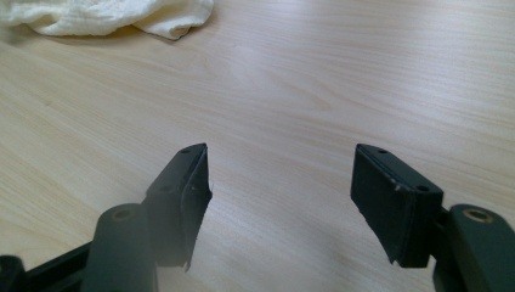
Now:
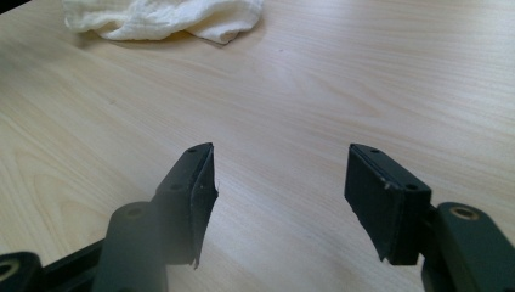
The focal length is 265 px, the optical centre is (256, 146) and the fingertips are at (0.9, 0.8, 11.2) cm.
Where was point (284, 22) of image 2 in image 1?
[237, 17]
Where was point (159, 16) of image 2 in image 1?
[102, 9]
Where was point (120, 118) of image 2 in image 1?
[57, 121]
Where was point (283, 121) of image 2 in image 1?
[235, 118]
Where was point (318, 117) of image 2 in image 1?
[270, 113]
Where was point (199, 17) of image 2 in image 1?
[147, 11]
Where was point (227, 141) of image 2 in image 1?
[176, 141]
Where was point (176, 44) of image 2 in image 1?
[122, 40]
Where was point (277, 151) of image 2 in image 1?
[228, 149]
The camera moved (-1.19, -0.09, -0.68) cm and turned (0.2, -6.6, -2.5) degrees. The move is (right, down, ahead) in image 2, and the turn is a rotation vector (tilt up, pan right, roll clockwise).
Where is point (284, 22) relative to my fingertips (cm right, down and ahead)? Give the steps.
Match in image 1: (237, 17)
Lens distortion: small, but the parallax is too slight for a reliable depth
Depth by eye ~ 28.0 cm
Right of the camera = (x - centre x) * depth / focal length = (284 - 256) * 28.0 / 265 = 3.0 cm
Down from the camera = (y - centre y) * depth / focal length = (22 - 146) * 28.0 / 265 = -13.1 cm
Offset = (right, down, depth) - fingertips = (3.0, -13.1, 28.0) - (0.9, 0.8, 11.2) = (2.1, -13.9, 16.8) cm
Between the fingers? no
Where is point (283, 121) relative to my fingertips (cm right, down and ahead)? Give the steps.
Match in image 1: (235, 118)
Lens distortion: small
With the camera's turn undone = (235, 118) rotated by (-0.2, 6.6, 2.5) degrees = (267, 119)
Disparity in x = 267 - 283 = -16 px
Pixels from centre = 267 - 256 = 11 px
Depth = (focal length * move right - pixels from centre * move ahead) / disparity = (265 * (-1.19) - 11 * (-0.68)) / (-16) = (-315.35 - (-7.48)) / (-16) = -307.87 / (-16) = 19.2 cm
Right of the camera = (x - centre x) * depth / focal length = (283 - 256) * 19.2 / 265 = 2.0 cm
Down from the camera = (y - centre y) * depth / focal length = (121 - 146) * 19.2 / 265 = -1.8 cm
Offset = (right, down, depth) - fingertips = (2.0, -1.8, 19.2) - (0.9, 0.8, 11.2) = (1.1, -2.6, 8.0) cm
Between the fingers? no
